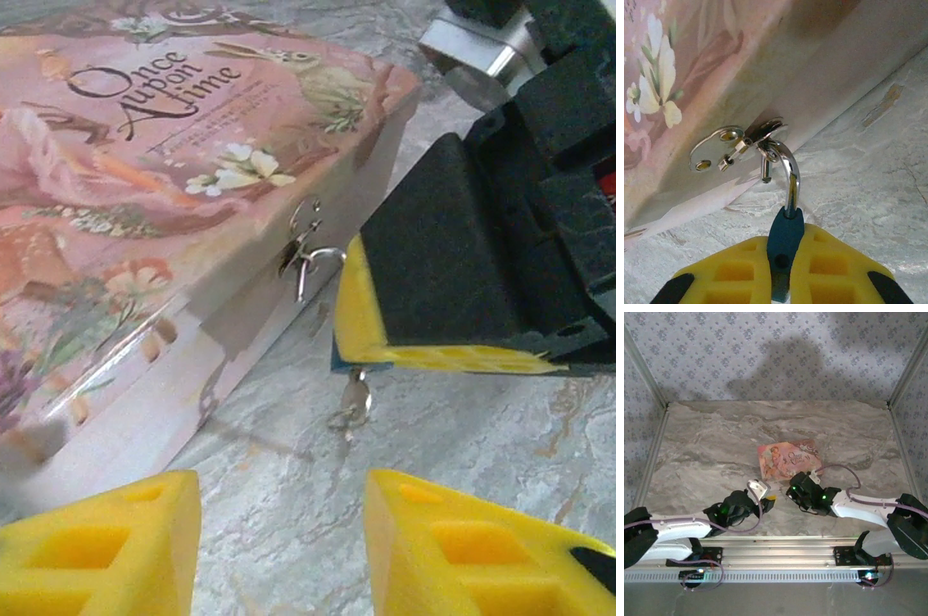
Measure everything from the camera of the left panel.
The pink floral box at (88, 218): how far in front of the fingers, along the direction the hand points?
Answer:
8.3cm
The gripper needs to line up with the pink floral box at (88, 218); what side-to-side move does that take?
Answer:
6.0cm to the left
